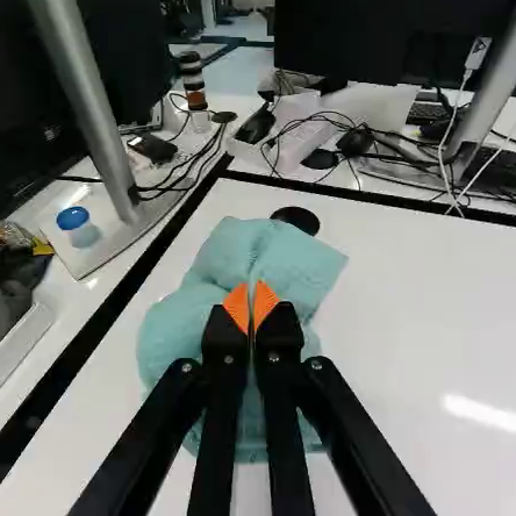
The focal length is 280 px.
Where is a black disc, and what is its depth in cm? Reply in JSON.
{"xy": [296, 216], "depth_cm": 48.9}
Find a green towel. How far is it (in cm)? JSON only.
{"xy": [242, 251], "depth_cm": 21.1}
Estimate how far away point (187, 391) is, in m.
0.115
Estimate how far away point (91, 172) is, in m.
0.709
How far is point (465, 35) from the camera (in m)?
0.440
